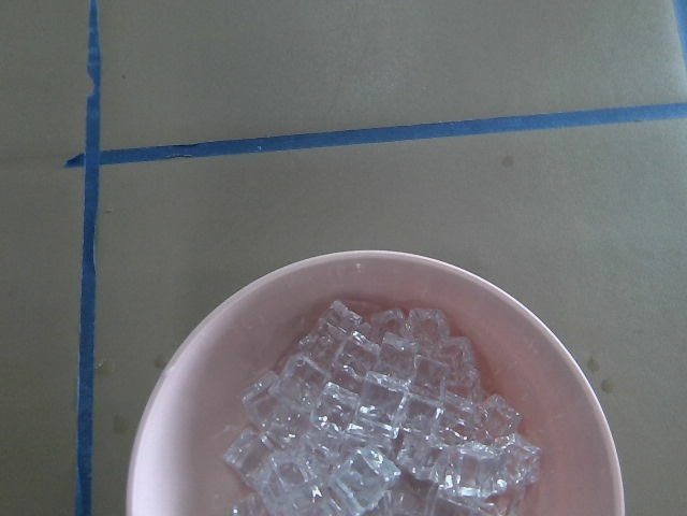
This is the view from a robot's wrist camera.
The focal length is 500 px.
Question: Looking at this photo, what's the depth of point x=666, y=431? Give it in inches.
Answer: Approximately 11.6 inches.

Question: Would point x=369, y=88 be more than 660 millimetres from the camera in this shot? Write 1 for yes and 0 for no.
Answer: 0

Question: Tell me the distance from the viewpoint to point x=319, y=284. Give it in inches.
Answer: I'd say 9.4 inches.

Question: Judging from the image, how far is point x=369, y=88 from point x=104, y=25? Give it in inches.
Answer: I'd say 7.7 inches.

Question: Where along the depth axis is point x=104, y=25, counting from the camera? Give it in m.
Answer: I'd say 0.351 metres.

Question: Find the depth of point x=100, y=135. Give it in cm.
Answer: 33.8 centimetres, roughly.

